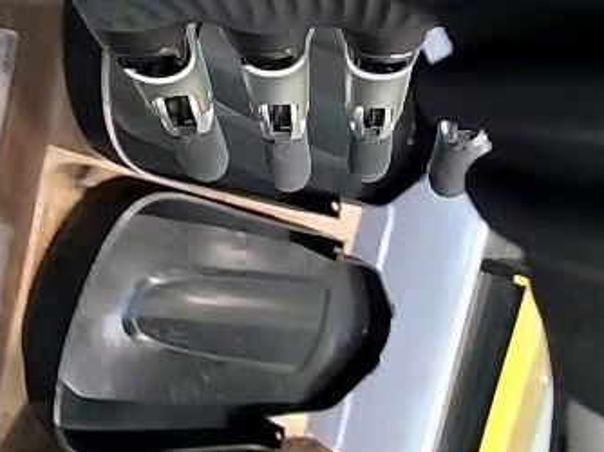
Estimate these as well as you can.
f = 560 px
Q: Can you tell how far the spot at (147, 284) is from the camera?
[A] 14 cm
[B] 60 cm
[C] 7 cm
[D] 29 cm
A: D
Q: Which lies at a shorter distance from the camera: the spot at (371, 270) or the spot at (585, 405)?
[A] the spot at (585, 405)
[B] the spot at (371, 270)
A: A
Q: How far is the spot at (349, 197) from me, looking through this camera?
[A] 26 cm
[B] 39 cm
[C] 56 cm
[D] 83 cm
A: B
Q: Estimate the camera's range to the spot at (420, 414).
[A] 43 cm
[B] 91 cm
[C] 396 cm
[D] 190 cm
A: A
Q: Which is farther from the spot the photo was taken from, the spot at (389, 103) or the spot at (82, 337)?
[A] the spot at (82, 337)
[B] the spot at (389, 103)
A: A
